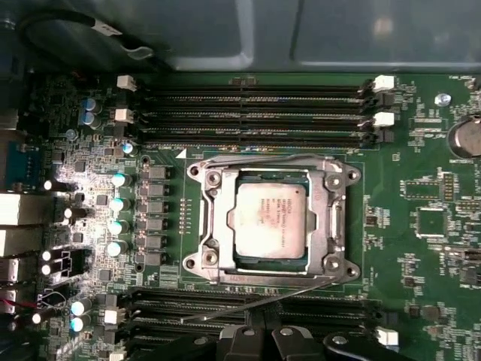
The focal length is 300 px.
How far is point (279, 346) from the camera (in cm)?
9.7
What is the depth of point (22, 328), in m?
0.178
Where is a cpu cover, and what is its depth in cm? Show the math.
Pixel: (334, 218)
Opposite edges: (200, 219), (344, 221)
Size in pixels = √((344 - 200)² + (221 - 219)²) = 144 px
Real size ≈ 8.3 cm
Distance from the camera = focal length · real size / size in pixels = 300 · 8.3 / 144 = 17.3 cm
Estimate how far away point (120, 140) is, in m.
0.188
